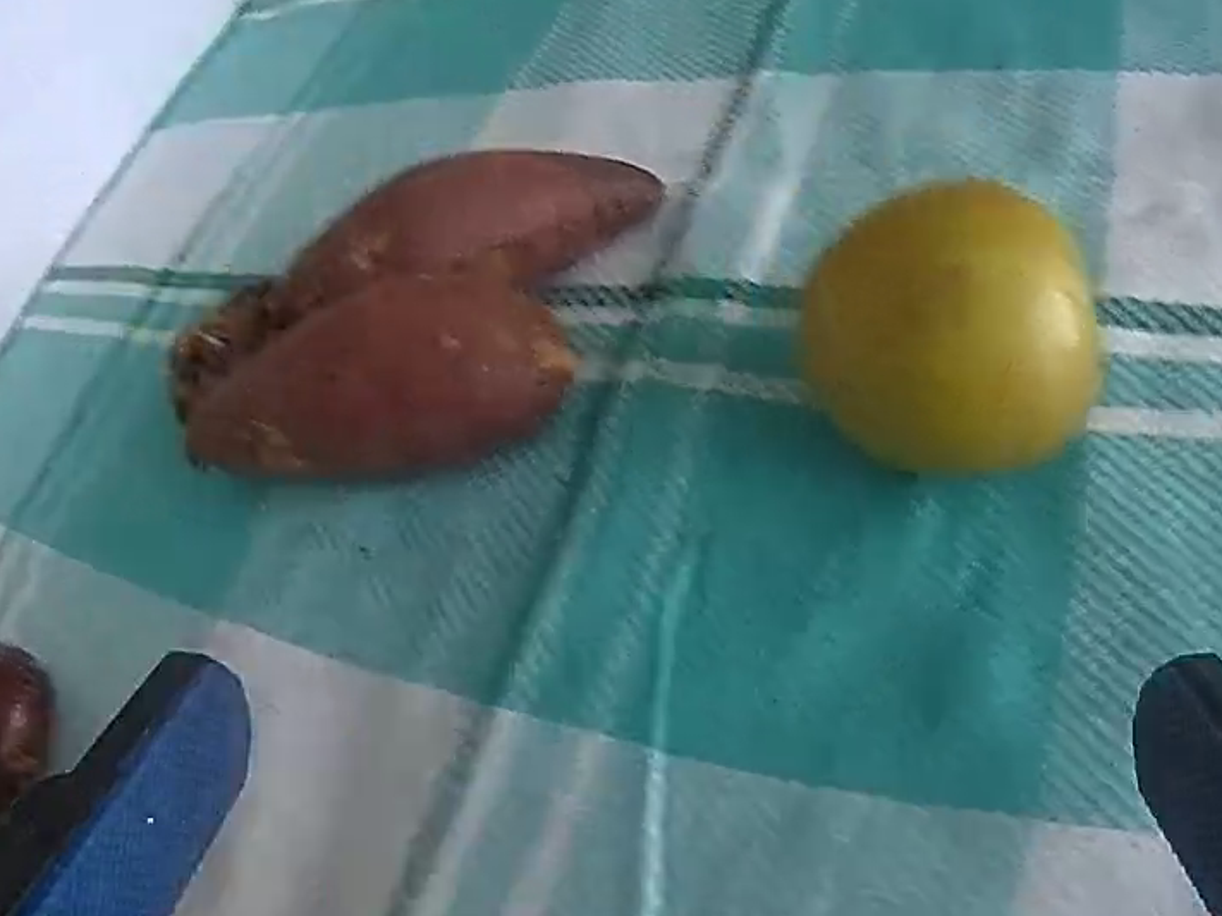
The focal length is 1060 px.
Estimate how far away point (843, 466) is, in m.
0.19
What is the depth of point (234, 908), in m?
0.17
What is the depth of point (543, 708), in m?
0.18
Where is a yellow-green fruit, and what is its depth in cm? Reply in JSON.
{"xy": [951, 323], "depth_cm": 15.5}
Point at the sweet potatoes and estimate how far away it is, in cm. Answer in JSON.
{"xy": [397, 329], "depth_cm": 19.9}
